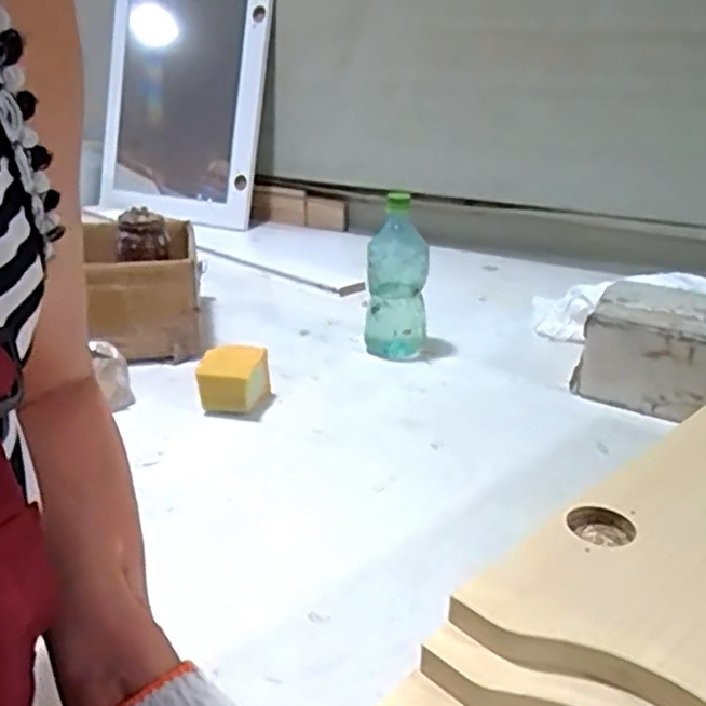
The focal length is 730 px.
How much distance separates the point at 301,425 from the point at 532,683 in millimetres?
484

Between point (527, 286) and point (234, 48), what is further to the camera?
point (234, 48)

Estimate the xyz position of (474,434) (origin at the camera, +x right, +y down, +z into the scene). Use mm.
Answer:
(122, 82, 732)

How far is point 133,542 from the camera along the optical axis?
37.9 centimetres

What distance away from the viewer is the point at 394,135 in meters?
1.709

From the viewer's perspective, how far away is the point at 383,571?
56.2 cm

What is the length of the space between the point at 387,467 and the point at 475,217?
3.180 ft

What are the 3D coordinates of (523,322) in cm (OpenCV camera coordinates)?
(24.9, -4.5, 106.0)

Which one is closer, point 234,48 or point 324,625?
point 324,625

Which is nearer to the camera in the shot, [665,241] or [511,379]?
[511,379]

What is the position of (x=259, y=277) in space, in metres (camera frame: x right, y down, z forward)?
(-0.158, -0.127, 1.226)

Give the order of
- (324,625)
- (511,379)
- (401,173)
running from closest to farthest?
(324,625) < (511,379) < (401,173)

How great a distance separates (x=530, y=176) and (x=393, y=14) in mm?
499

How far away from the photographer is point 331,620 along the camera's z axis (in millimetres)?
508

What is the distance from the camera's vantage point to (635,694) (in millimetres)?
296

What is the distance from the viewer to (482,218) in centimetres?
154.3

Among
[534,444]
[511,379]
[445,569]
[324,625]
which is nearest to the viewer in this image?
[324,625]

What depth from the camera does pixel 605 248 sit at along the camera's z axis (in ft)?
4.514

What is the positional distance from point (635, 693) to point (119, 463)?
27.5 cm

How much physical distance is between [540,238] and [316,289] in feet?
1.779

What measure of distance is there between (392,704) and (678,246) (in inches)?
47.12

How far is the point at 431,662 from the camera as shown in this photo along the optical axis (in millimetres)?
322

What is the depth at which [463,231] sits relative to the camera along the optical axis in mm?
1617
